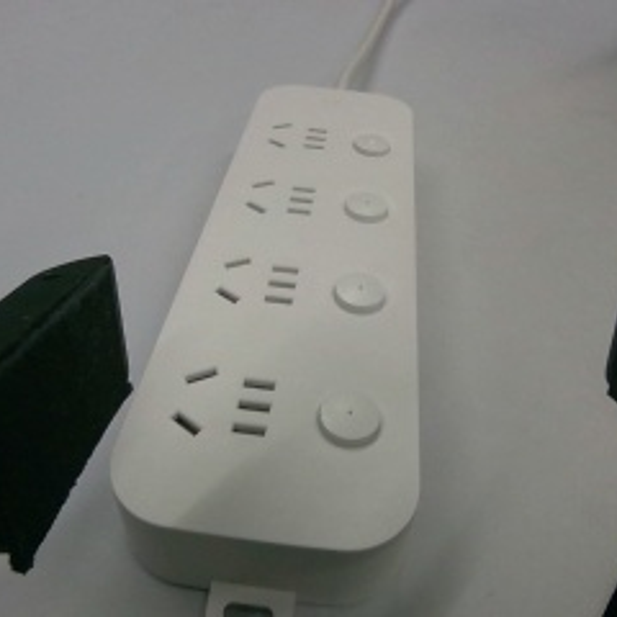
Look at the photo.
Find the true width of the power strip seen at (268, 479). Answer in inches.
2.7 inches
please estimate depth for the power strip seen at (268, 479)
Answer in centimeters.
12.1 centimeters
